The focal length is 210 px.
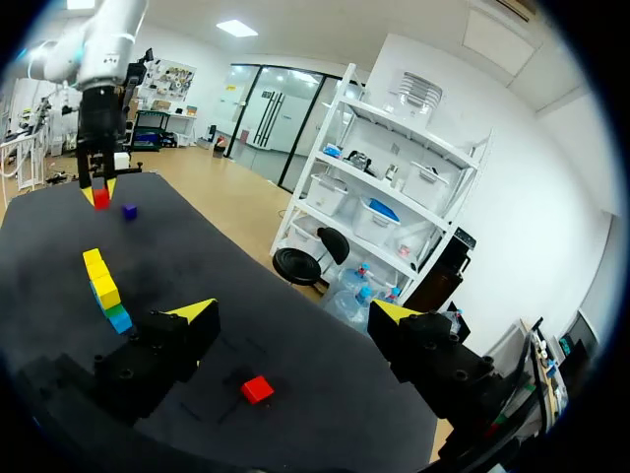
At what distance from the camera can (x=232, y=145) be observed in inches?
157.23

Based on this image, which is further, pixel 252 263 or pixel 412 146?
pixel 412 146

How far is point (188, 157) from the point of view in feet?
10.837

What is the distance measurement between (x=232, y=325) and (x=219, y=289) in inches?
3.39

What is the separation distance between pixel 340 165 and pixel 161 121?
3570mm

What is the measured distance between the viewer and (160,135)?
9.927 ft

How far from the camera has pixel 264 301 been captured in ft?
1.301

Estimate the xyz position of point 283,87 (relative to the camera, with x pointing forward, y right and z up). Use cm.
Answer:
(316.0, -30.6, 259.5)

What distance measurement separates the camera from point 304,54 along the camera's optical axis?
268.9 centimetres

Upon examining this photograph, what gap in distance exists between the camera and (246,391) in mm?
208

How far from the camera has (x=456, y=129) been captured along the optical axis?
1246 mm

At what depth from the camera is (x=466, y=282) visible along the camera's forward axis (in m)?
1.428

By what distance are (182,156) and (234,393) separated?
3.977 m

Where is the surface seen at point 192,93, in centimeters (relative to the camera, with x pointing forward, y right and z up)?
(311.8, -218.6, 274.8)

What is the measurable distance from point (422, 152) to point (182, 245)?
1.809 m

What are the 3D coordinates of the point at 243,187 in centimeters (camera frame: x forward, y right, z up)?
(302.9, -86.3, 62.6)

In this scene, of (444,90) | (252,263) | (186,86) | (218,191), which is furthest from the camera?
(186,86)

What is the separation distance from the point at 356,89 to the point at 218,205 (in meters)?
2.830

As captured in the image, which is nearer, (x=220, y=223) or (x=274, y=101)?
(x=220, y=223)

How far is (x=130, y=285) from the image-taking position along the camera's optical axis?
27.0cm

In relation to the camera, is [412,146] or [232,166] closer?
[412,146]

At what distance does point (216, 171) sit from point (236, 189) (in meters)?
0.679

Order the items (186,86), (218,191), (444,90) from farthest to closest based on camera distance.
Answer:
(186,86)
(218,191)
(444,90)
